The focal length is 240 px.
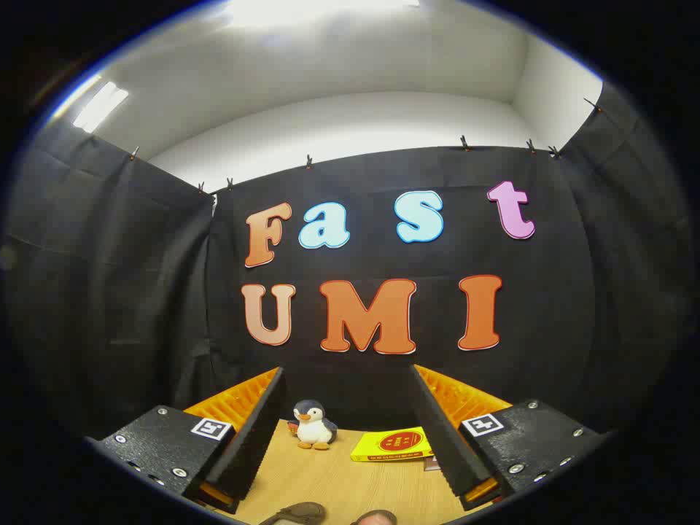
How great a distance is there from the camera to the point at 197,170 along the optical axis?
1.809 m

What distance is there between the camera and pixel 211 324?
43.29 inches

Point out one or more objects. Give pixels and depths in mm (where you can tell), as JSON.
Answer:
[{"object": "brown shoe", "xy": [295, 514]}, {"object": "wooden table", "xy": [339, 485]}, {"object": "flat yellow box", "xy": [390, 445], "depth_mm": 501}, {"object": "small plush penguin", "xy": [313, 424], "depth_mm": 587}]

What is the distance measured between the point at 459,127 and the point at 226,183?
5.824ft

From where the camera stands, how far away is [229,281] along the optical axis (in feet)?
3.777

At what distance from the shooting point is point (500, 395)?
0.625 m

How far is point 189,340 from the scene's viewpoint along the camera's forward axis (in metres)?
0.963

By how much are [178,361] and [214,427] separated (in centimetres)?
124.0

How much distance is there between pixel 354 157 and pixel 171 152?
8.672 feet

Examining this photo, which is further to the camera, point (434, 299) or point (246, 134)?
point (246, 134)

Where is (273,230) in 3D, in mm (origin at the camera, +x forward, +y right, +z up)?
(1137, -380, 183)

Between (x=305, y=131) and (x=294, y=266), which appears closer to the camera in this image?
(x=294, y=266)

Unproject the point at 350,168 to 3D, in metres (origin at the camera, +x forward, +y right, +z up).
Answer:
(1.114, 0.004, 0.543)

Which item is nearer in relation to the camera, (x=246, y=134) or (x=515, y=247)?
(x=515, y=247)

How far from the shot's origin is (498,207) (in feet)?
2.701

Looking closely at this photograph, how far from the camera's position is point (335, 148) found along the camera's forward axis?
1445 mm

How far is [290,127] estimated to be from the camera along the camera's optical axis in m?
1.658

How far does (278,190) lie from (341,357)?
1.013 m
